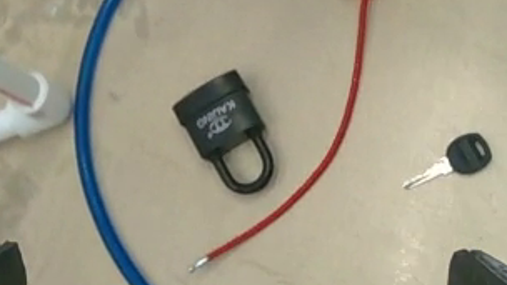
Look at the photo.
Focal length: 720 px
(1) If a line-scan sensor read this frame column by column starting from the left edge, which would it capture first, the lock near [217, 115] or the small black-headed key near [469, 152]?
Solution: The lock
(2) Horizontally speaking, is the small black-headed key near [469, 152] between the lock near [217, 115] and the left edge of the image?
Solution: No
